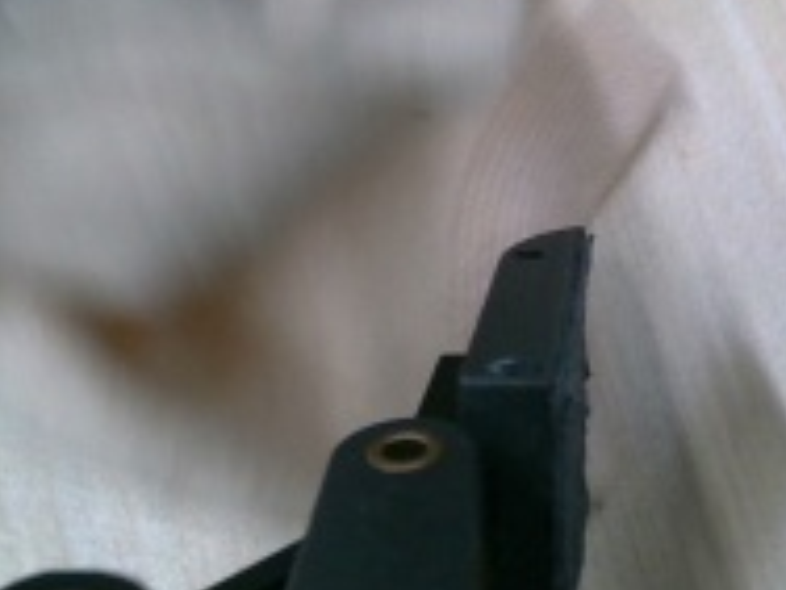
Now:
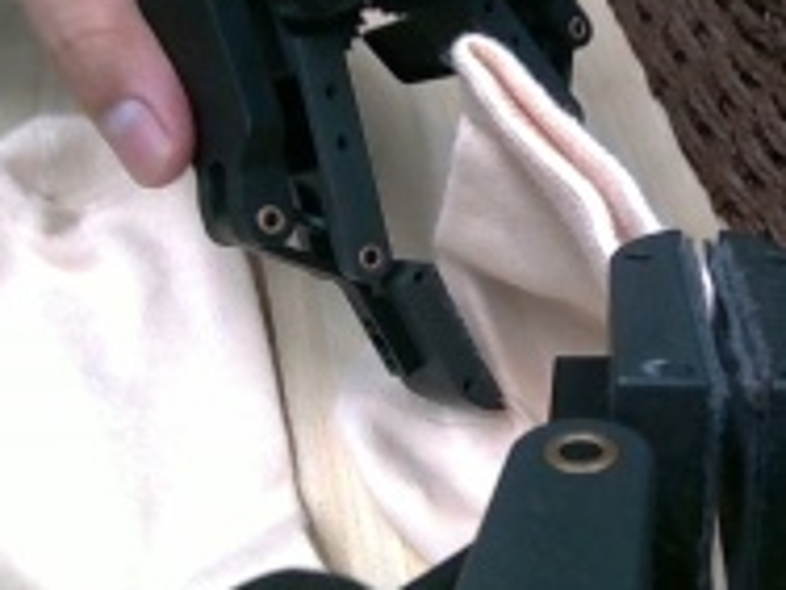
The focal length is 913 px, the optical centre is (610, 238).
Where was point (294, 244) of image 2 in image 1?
moved
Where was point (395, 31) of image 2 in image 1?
moved
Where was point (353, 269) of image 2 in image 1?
moved
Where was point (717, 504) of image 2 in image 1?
on the gripper
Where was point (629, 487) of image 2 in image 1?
on the gripper
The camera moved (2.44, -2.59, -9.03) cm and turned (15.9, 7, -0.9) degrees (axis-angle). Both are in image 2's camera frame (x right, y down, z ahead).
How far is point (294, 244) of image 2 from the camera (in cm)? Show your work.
In image 1: it moved, so can't triangulate
Depth ~ 17.6 cm
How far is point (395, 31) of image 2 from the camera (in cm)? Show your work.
In image 1: it moved, so can't triangulate
Depth ~ 21.1 cm
